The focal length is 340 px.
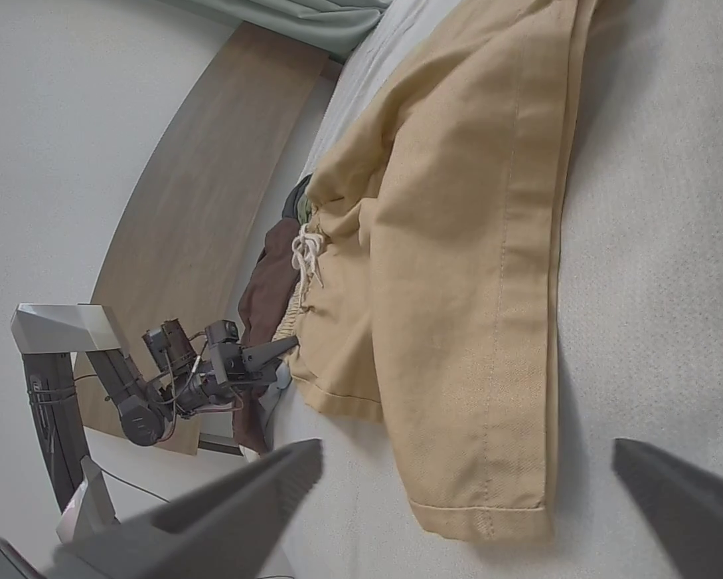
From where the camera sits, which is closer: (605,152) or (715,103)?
(715,103)

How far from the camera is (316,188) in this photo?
390 millimetres

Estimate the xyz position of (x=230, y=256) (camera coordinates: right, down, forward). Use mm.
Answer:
(-399, -93, 1051)

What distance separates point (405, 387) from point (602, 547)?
89 mm

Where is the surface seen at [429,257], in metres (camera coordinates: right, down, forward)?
(0.028, -0.013, 0.141)

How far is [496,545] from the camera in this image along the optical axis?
0.11 meters

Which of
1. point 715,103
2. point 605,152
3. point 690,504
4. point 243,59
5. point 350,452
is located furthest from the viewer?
point 243,59

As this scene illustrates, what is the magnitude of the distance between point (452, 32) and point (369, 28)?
1.04 meters

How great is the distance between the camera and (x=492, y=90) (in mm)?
117

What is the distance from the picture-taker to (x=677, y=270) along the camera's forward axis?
7.3cm

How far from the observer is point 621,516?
71mm

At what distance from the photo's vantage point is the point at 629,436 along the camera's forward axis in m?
0.08

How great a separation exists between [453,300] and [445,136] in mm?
68

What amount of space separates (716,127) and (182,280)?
1.13 metres

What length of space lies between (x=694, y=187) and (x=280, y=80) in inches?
55.39

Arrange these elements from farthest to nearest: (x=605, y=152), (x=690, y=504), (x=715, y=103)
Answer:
(x=605, y=152) > (x=715, y=103) > (x=690, y=504)

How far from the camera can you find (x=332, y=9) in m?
1.05

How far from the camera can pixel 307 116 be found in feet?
3.99

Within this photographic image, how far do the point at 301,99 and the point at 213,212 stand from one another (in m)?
0.53

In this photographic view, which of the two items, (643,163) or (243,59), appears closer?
(643,163)

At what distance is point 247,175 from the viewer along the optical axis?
1.11m

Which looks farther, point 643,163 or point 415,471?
point 415,471

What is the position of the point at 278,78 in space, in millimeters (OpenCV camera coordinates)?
(-350, -770, 1190)
